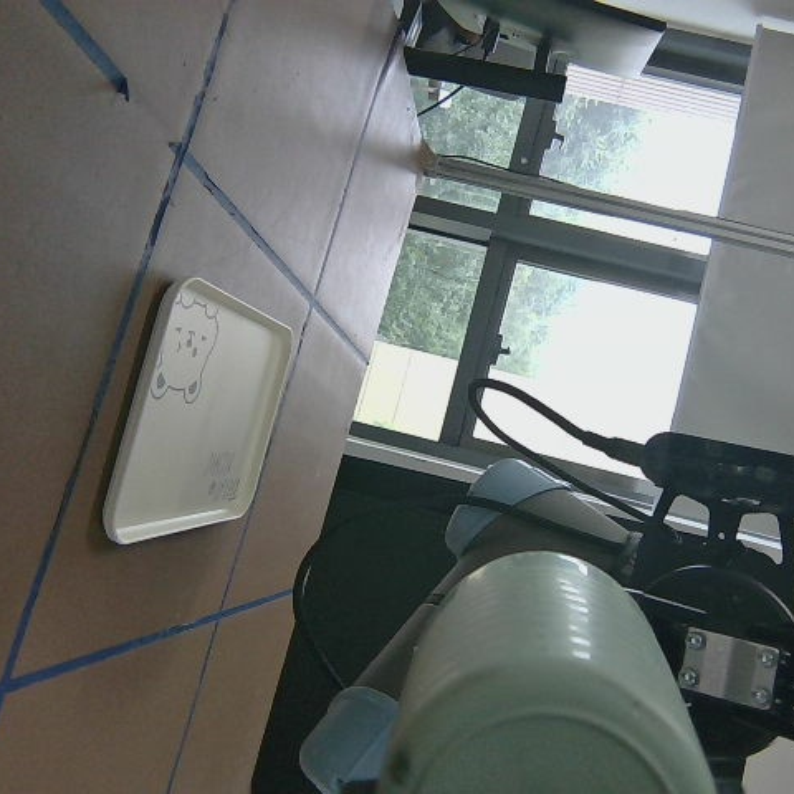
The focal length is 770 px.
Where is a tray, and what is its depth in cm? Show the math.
Location: (197, 430)
Opposite edges: (170, 534), (234, 297)
Span in the image = √((234 - 170)² + (534 - 297)²) = 245 px
Real span ≈ 22.3 cm
Depth = focal length · real span / span in the image = 770 · 22.3 / 245 = 70.1 cm
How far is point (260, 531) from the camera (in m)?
0.984
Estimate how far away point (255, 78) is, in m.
0.666
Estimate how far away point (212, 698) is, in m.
0.954
